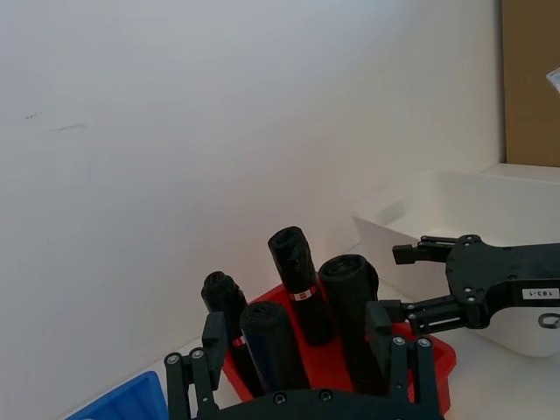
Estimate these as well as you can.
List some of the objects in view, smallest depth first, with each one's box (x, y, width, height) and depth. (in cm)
1. black plastic bag roll: [240, 302, 70, 91]; 27.0 cm
2. black plastic bag roll: [319, 255, 68, 140]; 30.4 cm
3. black plastic bag roll: [201, 271, 62, 126]; 35.1 cm
4. blue plastic bin: [66, 371, 102, 49]; 38.5 cm
5. black plastic bag roll: [268, 227, 66, 119]; 38.9 cm
6. red plastic bin: [223, 285, 234, 130]; 42.0 cm
7. white plastic bin: [354, 172, 206, 185]; 50.6 cm
8. brown cardboard box: [502, 0, 58, 166]; 69.3 cm

